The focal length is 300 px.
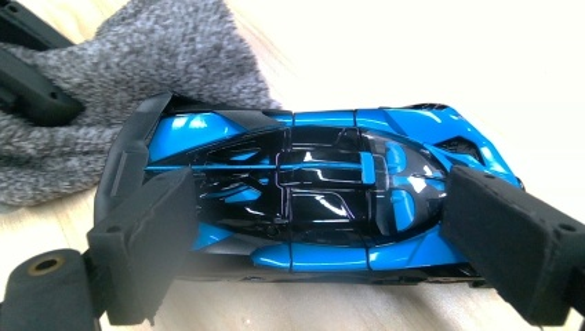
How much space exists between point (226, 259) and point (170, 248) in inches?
1.07

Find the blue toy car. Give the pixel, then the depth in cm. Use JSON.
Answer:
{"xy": [304, 192], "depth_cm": 9.5}

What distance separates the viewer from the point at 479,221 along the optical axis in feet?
0.241

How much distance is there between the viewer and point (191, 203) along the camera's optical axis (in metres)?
0.083

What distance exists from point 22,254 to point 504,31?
0.870ft

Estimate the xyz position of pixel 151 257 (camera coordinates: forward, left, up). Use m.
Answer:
(0.064, 0.030, -0.020)

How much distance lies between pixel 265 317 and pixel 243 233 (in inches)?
1.45

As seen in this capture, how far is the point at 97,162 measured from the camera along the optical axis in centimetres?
13.1

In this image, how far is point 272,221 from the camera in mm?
96

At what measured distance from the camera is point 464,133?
4.53 inches

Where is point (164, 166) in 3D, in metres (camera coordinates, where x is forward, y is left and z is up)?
(0.110, 0.047, 0.000)

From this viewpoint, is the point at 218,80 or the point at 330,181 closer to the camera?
the point at 330,181

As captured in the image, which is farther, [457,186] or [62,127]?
[62,127]

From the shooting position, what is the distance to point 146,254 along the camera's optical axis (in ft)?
0.207

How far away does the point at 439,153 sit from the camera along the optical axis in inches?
4.39

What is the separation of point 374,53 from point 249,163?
0.109 m

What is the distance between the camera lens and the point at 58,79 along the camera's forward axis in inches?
4.56

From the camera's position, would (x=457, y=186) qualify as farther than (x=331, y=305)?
No
